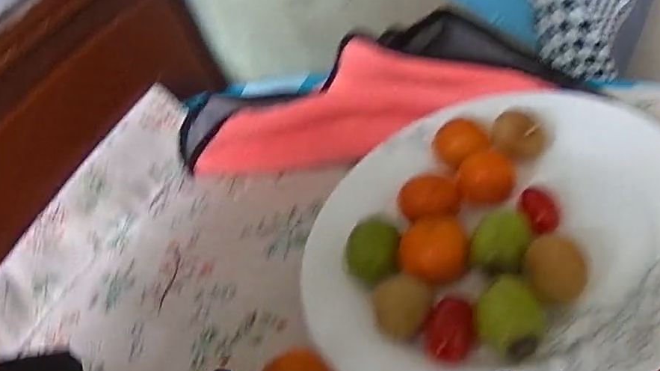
Depth check: which is nearer the camera, the green fruit near (511, 322) or the white plate near (640, 204)?
A: the white plate
B: the green fruit
B
Would a ruler show the brown fruit near (519, 133) as wider than 70 mm?
A: No
B: Yes
A
will need to grip the green fruit near (511, 322), how wide is it
A: 18 mm
B: 11 mm
C: 30 mm
C
